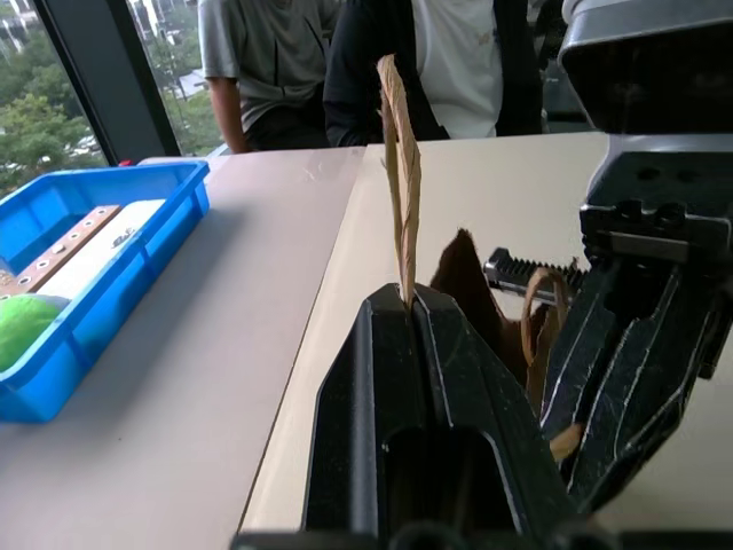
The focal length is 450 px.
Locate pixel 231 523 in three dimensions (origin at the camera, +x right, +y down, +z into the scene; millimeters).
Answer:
(-76, 138, 253)

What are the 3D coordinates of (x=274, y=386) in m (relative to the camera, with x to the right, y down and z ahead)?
(-0.068, 0.080, 0.330)

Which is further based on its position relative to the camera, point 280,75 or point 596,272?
point 280,75

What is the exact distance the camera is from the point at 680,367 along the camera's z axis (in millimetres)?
98

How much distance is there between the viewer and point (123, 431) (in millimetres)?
312

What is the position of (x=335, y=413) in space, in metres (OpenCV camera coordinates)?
(-0.004, 0.019, 0.062)

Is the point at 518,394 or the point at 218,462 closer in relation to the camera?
the point at 518,394

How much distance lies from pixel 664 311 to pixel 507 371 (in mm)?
65

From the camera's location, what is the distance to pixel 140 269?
16.83 inches

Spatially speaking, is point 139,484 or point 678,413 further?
point 139,484

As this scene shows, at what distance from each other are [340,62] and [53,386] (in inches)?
29.69

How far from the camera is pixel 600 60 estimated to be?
107mm

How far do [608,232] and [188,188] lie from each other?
47.8 centimetres

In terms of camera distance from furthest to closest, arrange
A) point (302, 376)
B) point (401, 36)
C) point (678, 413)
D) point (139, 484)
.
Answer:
point (401, 36) → point (302, 376) → point (139, 484) → point (678, 413)

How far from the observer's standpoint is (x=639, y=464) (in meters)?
0.092

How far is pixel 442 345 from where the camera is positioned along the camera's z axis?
0.070 metres

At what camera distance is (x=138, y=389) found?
0.342 m

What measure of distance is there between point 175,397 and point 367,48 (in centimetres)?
74.7

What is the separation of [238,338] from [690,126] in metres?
0.333

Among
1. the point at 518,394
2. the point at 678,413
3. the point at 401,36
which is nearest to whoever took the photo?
the point at 518,394

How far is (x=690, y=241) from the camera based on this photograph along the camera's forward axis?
0.356 feet

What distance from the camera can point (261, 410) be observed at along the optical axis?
1.032 ft

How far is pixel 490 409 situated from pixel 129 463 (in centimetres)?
30.6
